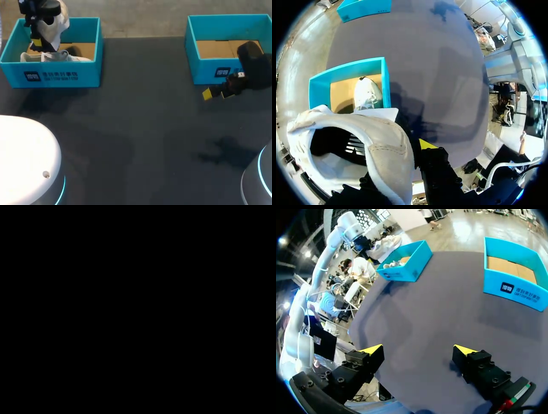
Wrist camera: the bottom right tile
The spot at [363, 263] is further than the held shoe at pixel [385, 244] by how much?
The distance from the camera to the spot at [363, 263] exceeds that to the held shoe at pixel [385, 244] by 139.4 cm.

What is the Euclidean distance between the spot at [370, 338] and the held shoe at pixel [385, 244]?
The distance of the spot at [370, 338] from the held shoe at pixel [385, 244] is about 62.4 cm.

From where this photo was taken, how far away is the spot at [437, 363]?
The estimated depth of the spot at [437, 363] from the camera is 33.3 cm.

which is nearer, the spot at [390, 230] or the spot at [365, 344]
Of the spot at [390, 230] and the spot at [365, 344], nearest the camera position is the spot at [365, 344].

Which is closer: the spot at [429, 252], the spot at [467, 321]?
Checking the spot at [429, 252] against the spot at [467, 321], the one with less depth is the spot at [467, 321].

